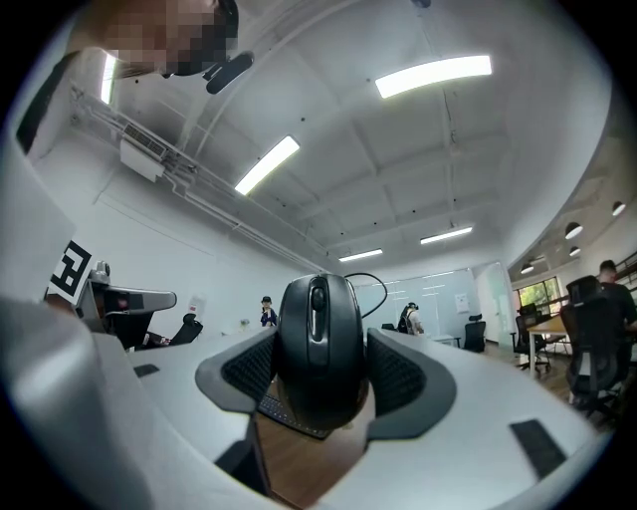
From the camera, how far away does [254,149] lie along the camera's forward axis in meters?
2.280

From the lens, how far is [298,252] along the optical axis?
14.963ft

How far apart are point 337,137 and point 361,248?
3.681 m

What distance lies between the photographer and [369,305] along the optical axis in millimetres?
4510

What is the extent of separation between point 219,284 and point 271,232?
1823mm

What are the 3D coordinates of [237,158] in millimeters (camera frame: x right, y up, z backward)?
(-1623, 1873, -2400)

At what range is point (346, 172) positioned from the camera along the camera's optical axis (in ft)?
9.345

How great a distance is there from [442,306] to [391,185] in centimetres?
329.6

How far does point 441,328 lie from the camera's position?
2995mm

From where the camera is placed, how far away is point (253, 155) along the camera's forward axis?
2.391 m

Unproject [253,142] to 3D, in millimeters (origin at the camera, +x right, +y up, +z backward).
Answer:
(-1193, 1981, -2151)

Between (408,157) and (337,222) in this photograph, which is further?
(337,222)

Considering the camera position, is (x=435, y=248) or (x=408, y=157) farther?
(x=435, y=248)

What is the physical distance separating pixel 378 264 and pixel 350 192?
277.9cm

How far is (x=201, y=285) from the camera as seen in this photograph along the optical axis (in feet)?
7.816

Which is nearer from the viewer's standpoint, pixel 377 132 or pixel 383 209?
pixel 377 132

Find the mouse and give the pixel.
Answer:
(318, 349)

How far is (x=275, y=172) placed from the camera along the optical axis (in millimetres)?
2840
